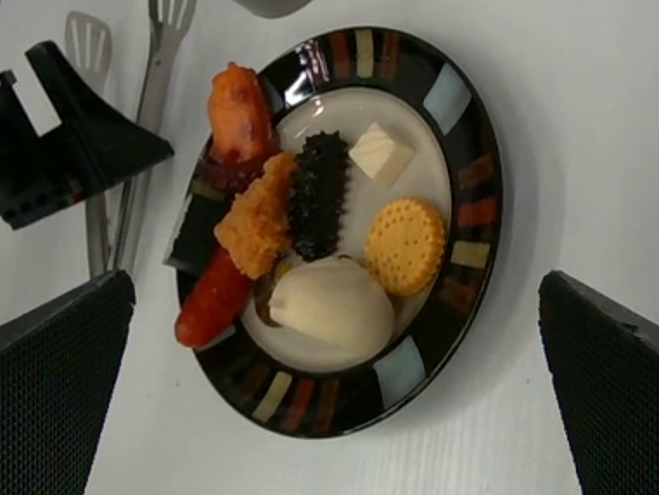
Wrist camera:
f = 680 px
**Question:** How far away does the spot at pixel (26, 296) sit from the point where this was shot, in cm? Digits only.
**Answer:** 60.4

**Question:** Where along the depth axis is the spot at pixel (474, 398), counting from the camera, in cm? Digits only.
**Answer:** 31.9

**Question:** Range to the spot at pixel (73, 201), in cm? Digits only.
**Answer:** 44.5

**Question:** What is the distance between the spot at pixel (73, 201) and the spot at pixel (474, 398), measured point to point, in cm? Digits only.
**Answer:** 28.4

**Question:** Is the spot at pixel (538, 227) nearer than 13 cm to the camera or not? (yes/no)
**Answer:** No

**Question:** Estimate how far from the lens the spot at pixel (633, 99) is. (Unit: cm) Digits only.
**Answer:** 29.4

